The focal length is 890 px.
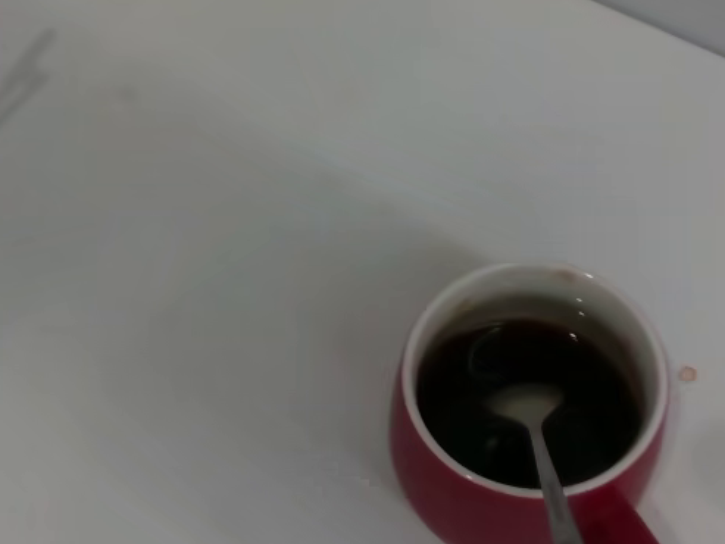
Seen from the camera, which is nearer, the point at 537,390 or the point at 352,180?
the point at 537,390

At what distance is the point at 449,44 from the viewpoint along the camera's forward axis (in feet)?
1.451

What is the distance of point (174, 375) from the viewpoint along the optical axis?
366mm

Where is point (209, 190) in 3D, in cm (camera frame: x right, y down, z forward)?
(-7.0, -3.7, 41.1)

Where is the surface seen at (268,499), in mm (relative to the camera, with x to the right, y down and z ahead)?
(-36, 86, 338)

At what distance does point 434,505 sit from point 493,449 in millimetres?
26

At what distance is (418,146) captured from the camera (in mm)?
414

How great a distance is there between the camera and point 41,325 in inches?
15.07

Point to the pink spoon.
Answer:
(549, 490)

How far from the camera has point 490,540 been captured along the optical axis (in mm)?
277

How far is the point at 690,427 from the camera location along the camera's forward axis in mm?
340

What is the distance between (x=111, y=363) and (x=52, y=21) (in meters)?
0.201

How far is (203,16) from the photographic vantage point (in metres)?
0.463

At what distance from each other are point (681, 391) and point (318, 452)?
0.473 feet

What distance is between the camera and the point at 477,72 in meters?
0.433

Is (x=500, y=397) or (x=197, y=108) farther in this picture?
(x=197, y=108)

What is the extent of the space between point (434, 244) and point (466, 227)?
1.7cm
